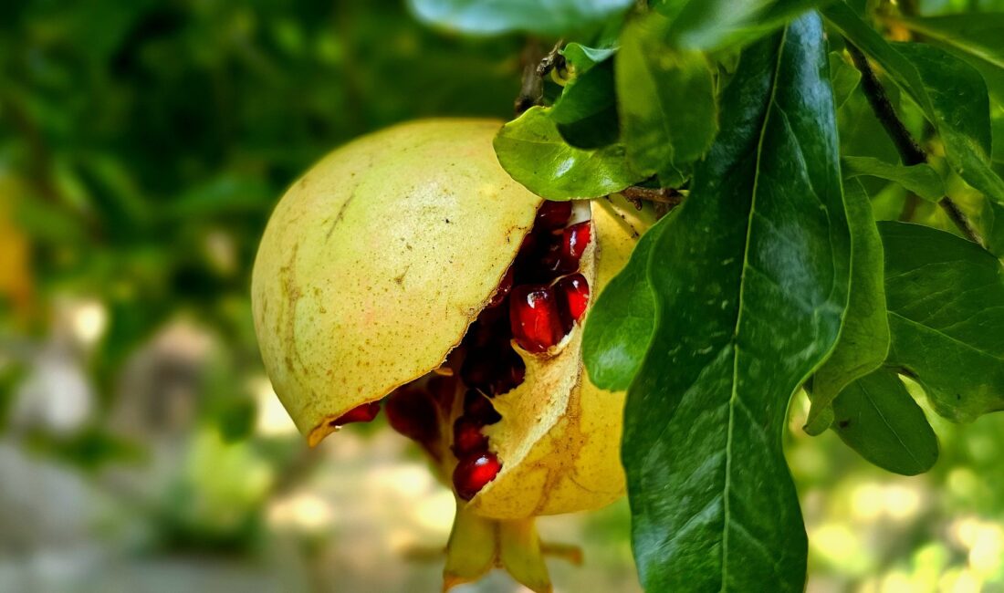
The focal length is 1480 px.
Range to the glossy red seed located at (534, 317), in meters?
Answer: About 0.261 m.
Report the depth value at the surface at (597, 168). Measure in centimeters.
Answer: Looks like 23.1 cm.
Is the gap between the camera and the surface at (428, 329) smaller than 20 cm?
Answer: No.
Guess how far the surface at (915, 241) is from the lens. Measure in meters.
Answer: Maybe 0.253 m.
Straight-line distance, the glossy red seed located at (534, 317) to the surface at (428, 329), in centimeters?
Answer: It's about 2.0 cm.
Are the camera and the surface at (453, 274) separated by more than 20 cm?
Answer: Yes.
